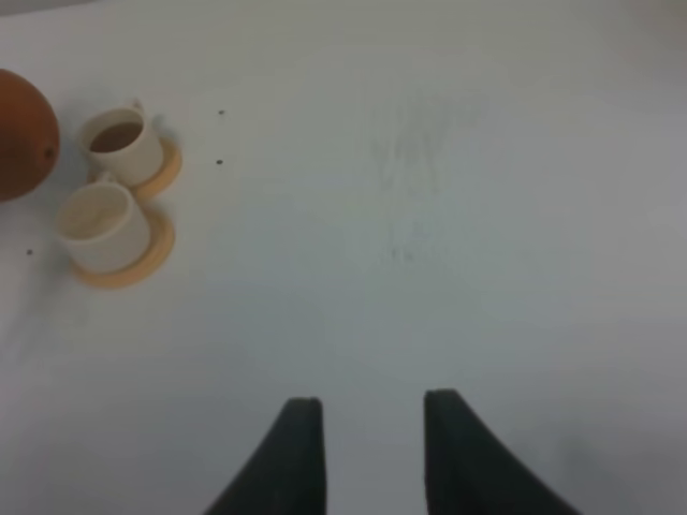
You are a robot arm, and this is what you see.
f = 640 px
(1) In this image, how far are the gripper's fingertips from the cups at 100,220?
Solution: 41.8 cm
